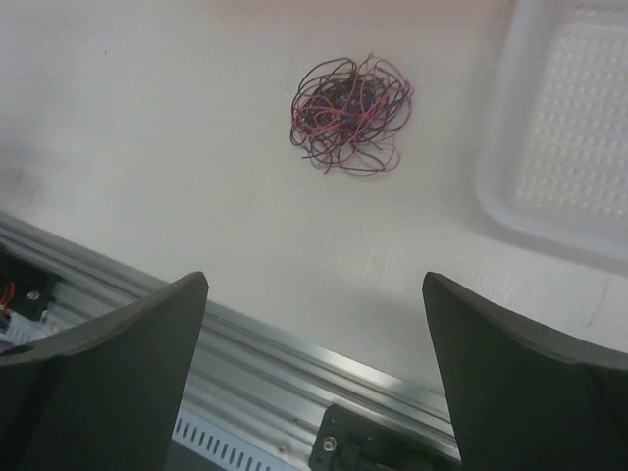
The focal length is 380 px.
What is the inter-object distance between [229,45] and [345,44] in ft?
0.521

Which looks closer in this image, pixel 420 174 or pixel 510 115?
pixel 510 115

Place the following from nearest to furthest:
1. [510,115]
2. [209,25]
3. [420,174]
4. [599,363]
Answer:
[599,363], [510,115], [420,174], [209,25]

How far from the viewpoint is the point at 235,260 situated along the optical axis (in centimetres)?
46.1

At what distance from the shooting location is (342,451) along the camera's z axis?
38.2 cm

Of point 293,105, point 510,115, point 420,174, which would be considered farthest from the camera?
point 293,105

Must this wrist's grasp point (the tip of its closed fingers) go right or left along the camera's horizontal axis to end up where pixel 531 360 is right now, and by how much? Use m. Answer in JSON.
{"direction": "right", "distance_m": 0.044}

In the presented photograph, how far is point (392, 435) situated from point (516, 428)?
332 mm

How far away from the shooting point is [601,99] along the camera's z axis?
0.361 metres

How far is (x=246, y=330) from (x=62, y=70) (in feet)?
1.607

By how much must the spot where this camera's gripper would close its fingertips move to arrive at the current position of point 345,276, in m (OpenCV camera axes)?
(0.033, 0.027, 0.277)

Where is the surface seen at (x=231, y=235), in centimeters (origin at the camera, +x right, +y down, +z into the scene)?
(-10.6, -0.2, 46.7)

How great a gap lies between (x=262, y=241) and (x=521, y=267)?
283mm

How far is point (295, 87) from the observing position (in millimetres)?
474

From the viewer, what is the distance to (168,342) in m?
0.111

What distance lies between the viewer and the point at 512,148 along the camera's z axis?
1.208ft

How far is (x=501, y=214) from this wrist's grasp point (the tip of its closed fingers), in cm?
19.1

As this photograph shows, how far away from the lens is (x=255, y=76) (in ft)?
1.605

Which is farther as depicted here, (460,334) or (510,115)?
(510,115)

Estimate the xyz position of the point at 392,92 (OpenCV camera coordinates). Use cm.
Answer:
(8.7, -16.5, 43.9)

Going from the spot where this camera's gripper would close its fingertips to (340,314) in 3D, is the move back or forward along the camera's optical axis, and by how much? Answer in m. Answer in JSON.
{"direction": "forward", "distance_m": 0.273}

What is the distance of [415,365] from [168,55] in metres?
0.513

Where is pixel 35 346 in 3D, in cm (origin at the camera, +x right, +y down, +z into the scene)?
(-5.7, 2.2, 7.5)

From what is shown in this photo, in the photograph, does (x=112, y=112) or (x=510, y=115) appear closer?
(x=510, y=115)

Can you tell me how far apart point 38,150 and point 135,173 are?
0.182 meters

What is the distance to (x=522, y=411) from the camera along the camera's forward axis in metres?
0.078

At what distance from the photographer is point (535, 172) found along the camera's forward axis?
0.367 m
